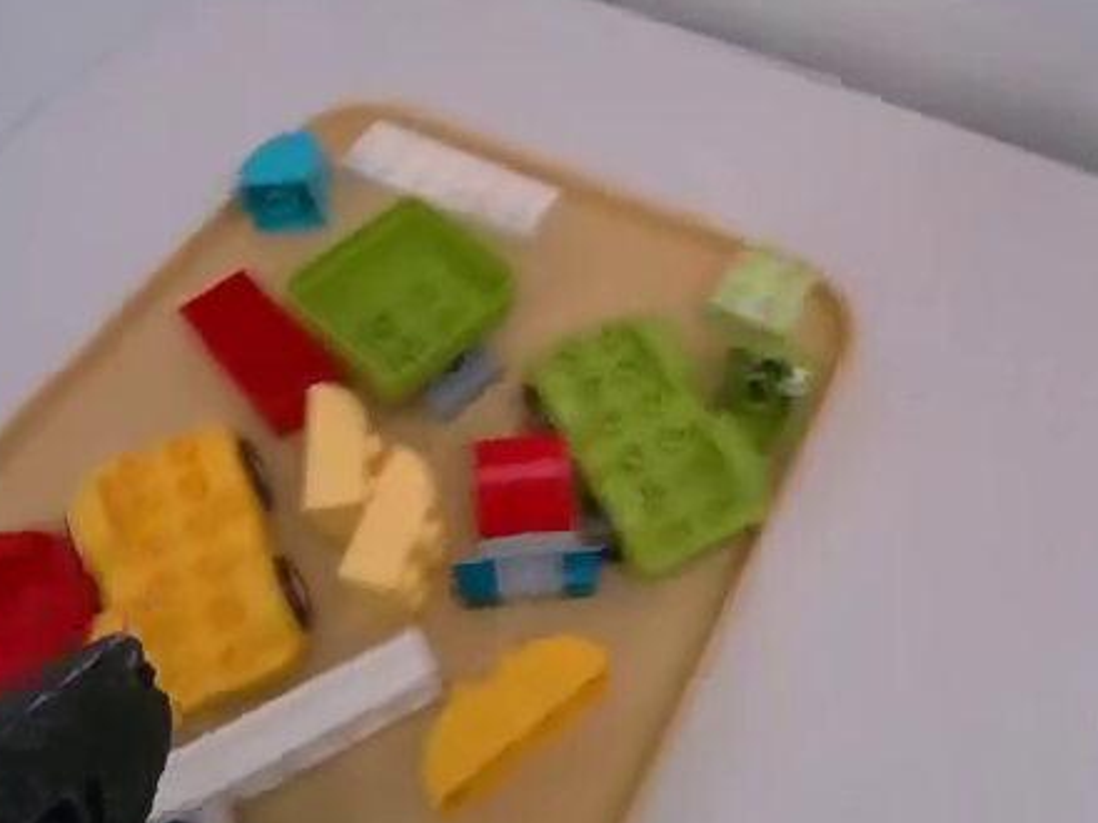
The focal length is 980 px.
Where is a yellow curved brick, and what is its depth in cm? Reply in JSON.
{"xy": [510, 714], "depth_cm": 28.3}
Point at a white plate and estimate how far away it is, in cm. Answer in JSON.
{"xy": [452, 178], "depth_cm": 43.4}
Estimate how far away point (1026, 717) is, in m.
0.315
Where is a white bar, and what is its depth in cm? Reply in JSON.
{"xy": [303, 719], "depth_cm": 27.3}
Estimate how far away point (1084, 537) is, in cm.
35.1
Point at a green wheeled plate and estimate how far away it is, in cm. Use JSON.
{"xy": [650, 442], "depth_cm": 34.0}
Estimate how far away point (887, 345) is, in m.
0.399
